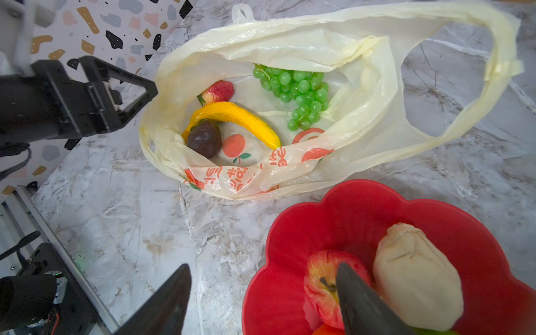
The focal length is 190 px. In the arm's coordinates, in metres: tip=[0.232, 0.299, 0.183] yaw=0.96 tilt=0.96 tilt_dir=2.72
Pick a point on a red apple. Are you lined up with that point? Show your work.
Red apple: pixel (322, 263)
Going straight down, the gripper lands at: (296, 271)
Gap right in the image ~ 0.030 m
Gap up in the image ~ 0.008 m
Image right, in the arm's axes = (cos(yaw), sin(yaw)) = (cos(0.96), sin(0.96)) = (0.574, 0.819)
Image up, in the arm's axes = (-sin(yaw), cos(yaw)) = (-0.819, 0.574)
Move = gap right * image right + gap up * image up = 0.030 * (0.574, 0.819) + 0.008 * (-0.819, 0.574) = (0.011, 0.029) m
New position = tip + move = (0.232, 0.299) + (0.011, 0.029) = (0.243, 0.328) m
Length of the move = sqrt(0.011**2 + 0.029**2) = 0.031 m
Lined up (within 0.02 m)? 0.031 >= 0.02, so no
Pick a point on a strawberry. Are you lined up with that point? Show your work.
Strawberry: pixel (220, 92)
Going straight down, the gripper lands at: (296, 271)
Gap right in the image ~ -0.123 m
Gap up in the image ~ 0.282 m
Image right, in the arm's axes = (cos(yaw), sin(yaw)) = (cos(0.96), sin(0.96)) = (0.574, 0.819)
Image up, in the arm's axes = (-sin(yaw), cos(yaw)) = (-0.819, 0.574)
Move = gap right * image right + gap up * image up = -0.123 * (0.574, 0.819) + 0.282 * (-0.819, 0.574) = (-0.302, 0.061) m
New position = tip + move = (0.232, 0.299) + (-0.302, 0.061) = (-0.070, 0.360) m
Length of the move = sqrt((-0.302)**2 + 0.061**2) = 0.308 m
Lined up (within 0.02 m)? 0.308 >= 0.02, so no
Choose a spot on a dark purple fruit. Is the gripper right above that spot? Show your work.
Dark purple fruit: pixel (203, 141)
Going straight down, the gripper lands at: (296, 271)
Gap right in the image ~ -0.133 m
Gap up in the image ~ 0.172 m
Image right, in the arm's axes = (cos(yaw), sin(yaw)) = (cos(0.96), sin(0.96)) = (0.574, 0.819)
Image up, in the arm's axes = (-sin(yaw), cos(yaw)) = (-0.819, 0.574)
Move = gap right * image right + gap up * image up = -0.133 * (0.574, 0.819) + 0.172 * (-0.819, 0.574) = (-0.217, -0.010) m
New position = tip + move = (0.232, 0.299) + (-0.217, -0.010) = (0.015, 0.289) m
Length of the move = sqrt((-0.217)**2 + (-0.010)**2) = 0.217 m
Lined up (within 0.02 m)? 0.217 >= 0.02, so no
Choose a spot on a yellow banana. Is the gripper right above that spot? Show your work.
Yellow banana: pixel (224, 110)
Going straight down, the gripper lands at: (296, 271)
Gap right in the image ~ -0.110 m
Gap up in the image ~ 0.236 m
Image right, in the arm's axes = (cos(yaw), sin(yaw)) = (cos(0.96), sin(0.96)) = (0.574, 0.819)
Image up, in the arm's axes = (-sin(yaw), cos(yaw)) = (-0.819, 0.574)
Move = gap right * image right + gap up * image up = -0.110 * (0.574, 0.819) + 0.236 * (-0.819, 0.574) = (-0.256, 0.045) m
New position = tip + move = (0.232, 0.299) + (-0.256, 0.045) = (-0.024, 0.344) m
Length of the move = sqrt((-0.256)**2 + 0.045**2) = 0.260 m
Lined up (within 0.02 m)? 0.260 >= 0.02, so no
